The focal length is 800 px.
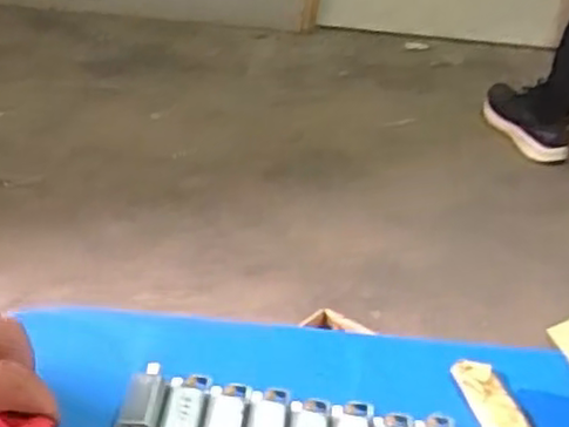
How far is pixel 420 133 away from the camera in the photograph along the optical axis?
189.4cm

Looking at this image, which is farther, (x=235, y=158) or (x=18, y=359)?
(x=235, y=158)

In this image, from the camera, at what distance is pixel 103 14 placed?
215.9cm

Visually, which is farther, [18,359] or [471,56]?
[471,56]

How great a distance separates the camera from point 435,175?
1768 mm

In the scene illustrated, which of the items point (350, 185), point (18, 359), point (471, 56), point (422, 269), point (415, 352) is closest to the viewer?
point (18, 359)

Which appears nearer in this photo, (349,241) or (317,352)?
(317,352)

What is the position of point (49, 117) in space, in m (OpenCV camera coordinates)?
(-0.512, -0.211, 1.721)

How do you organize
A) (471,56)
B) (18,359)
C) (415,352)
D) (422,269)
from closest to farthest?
1. (18,359)
2. (415,352)
3. (422,269)
4. (471,56)

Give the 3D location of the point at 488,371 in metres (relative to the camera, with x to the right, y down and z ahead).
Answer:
(0.109, 0.085, 0.448)

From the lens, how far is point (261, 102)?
1908 millimetres

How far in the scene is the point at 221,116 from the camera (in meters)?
1.848

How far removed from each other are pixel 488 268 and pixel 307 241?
0.334 meters

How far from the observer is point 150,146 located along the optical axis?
5.598 feet

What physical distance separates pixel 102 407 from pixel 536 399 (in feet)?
0.768

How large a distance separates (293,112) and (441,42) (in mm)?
593

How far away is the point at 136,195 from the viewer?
62.28 inches

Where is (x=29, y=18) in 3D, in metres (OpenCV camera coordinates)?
(-0.697, -0.538, 2.164)

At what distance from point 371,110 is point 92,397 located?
161.3 centimetres

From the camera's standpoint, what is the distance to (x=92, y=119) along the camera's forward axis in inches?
69.21

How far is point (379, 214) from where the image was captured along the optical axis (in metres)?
1.653

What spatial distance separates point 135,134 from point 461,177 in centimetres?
70.8

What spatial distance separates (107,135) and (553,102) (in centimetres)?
98.6
